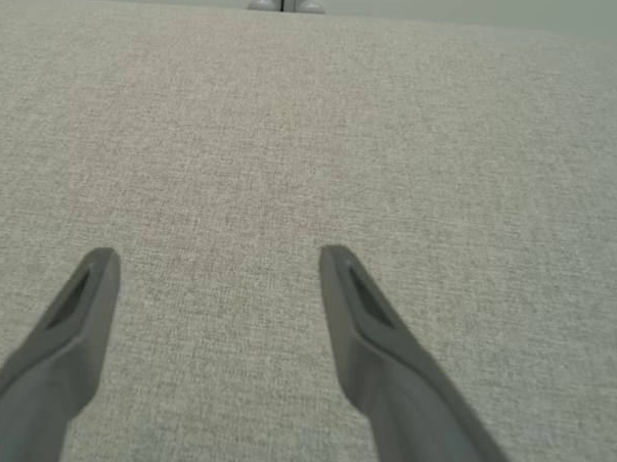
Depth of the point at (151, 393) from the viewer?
151 mm

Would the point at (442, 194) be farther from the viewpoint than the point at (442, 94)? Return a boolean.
False

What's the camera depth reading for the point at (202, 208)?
205 mm

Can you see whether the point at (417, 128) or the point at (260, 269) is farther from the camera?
The point at (417, 128)

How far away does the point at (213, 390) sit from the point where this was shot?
155 mm

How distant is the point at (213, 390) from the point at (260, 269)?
50 mm

